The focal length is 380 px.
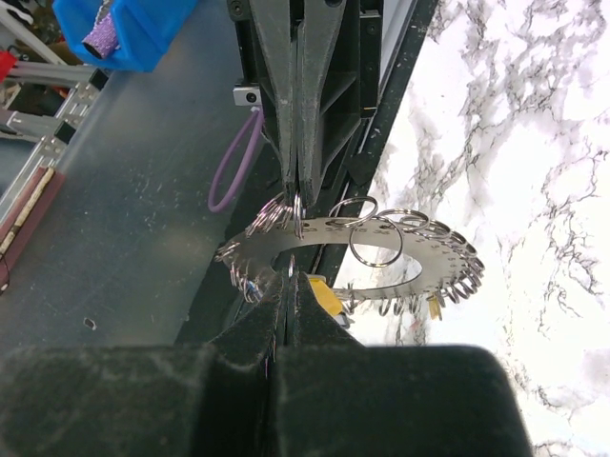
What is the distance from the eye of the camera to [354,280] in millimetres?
392

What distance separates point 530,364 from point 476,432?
0.349 metres

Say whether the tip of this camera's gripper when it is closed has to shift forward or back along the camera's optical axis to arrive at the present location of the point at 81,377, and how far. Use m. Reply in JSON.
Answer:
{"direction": "back", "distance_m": 0.116}

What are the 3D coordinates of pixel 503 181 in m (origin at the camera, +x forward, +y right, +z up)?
(0.382, 0.202, 0.051)

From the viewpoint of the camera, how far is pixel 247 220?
46.0cm

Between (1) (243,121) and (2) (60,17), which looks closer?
(1) (243,121)

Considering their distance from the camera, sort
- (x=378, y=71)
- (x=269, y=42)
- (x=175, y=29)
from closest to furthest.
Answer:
(x=269, y=42), (x=378, y=71), (x=175, y=29)

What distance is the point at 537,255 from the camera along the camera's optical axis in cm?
34.5

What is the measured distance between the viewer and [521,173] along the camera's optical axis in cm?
37.9

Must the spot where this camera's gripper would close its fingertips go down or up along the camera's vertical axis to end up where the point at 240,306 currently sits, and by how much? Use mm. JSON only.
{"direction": "down", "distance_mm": 65}

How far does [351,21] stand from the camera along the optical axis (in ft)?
0.545

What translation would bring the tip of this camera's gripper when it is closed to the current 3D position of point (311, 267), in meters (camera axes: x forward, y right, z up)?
(0.267, 0.010, -0.021)

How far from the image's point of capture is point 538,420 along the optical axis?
29.8 cm

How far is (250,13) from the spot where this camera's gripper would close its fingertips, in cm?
12.6

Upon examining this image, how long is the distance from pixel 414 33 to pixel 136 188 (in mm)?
446

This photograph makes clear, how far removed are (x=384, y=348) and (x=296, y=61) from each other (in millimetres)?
137

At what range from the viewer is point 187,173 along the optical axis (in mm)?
524

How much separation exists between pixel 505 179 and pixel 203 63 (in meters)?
0.490

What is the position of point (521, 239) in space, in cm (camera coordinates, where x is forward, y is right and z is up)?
(35.5, 20.5, -0.9)

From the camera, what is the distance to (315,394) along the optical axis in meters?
0.031

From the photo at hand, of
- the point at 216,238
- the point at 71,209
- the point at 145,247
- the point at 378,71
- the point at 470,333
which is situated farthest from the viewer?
the point at 71,209

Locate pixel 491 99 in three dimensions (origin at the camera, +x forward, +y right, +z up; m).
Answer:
(0.423, 0.209, 0.149)

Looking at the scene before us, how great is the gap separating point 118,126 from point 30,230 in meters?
0.212

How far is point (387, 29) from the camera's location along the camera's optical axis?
51.2 centimetres

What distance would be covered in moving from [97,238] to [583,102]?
2.046 ft

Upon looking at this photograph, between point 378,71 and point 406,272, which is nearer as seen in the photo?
point 378,71

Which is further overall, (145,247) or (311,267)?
(145,247)
